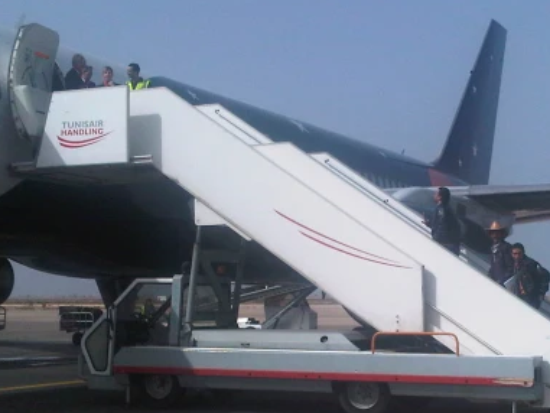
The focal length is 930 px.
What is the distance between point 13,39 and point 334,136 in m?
9.68

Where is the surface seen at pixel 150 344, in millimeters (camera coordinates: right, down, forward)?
(-1564, 1744, 11822)

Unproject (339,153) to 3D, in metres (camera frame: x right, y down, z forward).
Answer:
(1.39, -1.12, 19.95)

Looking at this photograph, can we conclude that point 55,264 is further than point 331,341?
Yes

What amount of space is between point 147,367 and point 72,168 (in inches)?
100

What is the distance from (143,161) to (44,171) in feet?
3.97

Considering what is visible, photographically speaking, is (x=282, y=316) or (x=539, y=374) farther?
(x=282, y=316)

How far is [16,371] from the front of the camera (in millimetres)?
17349

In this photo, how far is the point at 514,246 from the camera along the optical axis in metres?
10.9

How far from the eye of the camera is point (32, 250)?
1399 cm

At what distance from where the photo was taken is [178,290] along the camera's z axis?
1145cm

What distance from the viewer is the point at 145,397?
11.4m

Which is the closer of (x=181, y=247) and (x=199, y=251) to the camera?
(x=199, y=251)

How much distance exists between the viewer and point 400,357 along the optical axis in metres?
9.51

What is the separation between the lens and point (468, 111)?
27.0 m

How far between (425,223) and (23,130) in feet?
16.4

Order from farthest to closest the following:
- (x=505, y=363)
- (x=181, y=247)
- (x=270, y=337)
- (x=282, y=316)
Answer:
(x=181, y=247), (x=282, y=316), (x=270, y=337), (x=505, y=363)

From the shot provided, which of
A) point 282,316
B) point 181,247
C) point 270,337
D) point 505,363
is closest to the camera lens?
point 505,363

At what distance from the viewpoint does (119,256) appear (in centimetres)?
1508

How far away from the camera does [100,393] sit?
13.2 metres

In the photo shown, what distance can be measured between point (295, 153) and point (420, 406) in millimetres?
3251

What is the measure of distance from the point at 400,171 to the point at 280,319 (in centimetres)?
1102

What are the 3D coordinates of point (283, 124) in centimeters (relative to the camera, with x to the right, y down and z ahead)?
(17, -158, 1821)
